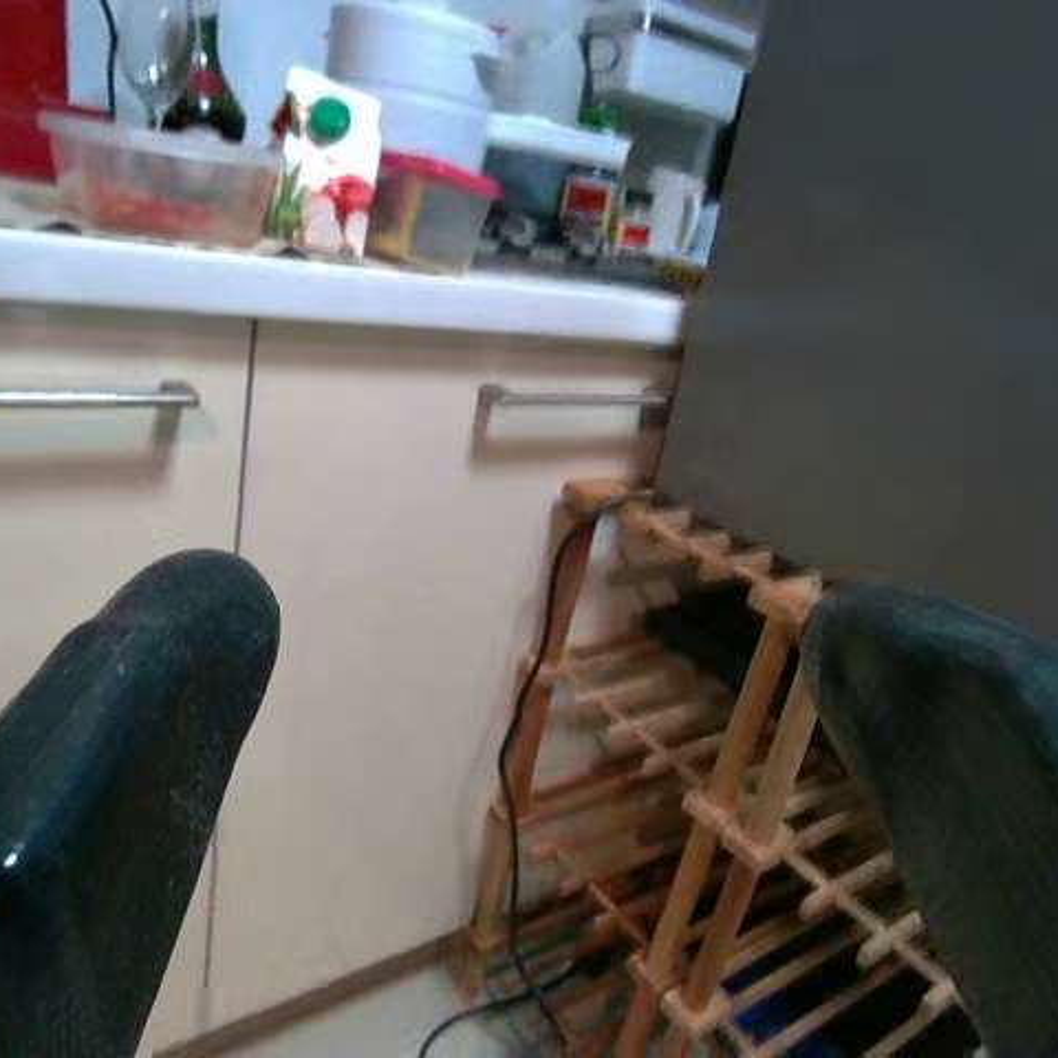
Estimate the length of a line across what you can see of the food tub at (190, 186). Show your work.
Actual size ≈ 12.9 cm
Edges: (56, 168), (270, 197)
Apparent size = √((270 - 56)² + (197 - 168)²) = 216 px
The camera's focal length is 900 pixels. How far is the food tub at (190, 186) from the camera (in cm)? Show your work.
Depth = focal length × actual size / apparent size = 900 × 12.9 / 216 = 53.8 cm
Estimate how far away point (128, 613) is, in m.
0.080
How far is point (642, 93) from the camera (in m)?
1.029
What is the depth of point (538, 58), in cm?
103.3
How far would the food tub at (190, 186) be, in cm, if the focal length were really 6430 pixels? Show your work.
Depth = focal length × actual size / apparent size = 6430 × 12.9 / 216 = 384.0 cm
